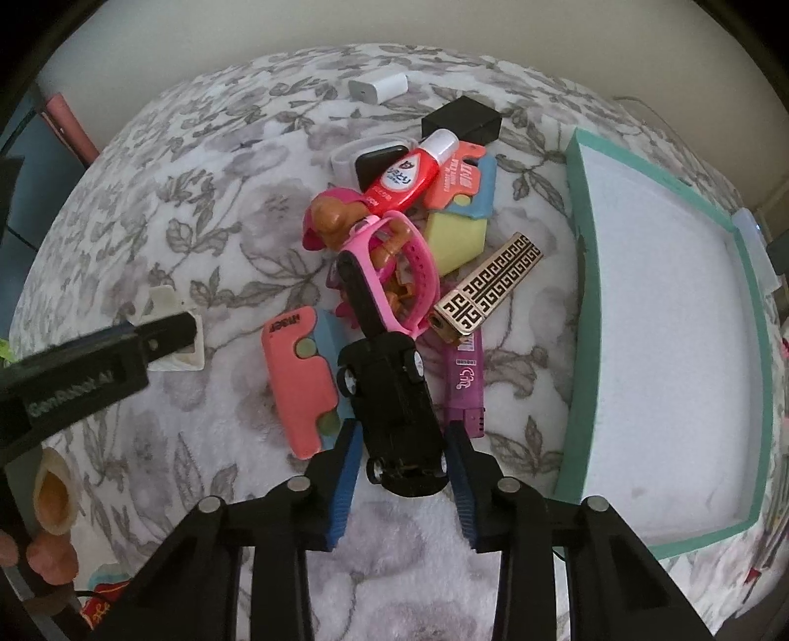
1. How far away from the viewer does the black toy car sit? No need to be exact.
12 centimetres
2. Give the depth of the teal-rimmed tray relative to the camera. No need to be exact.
14 centimetres
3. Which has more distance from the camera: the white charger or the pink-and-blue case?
the white charger
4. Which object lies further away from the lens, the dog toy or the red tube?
the red tube
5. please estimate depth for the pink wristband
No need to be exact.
15 centimetres
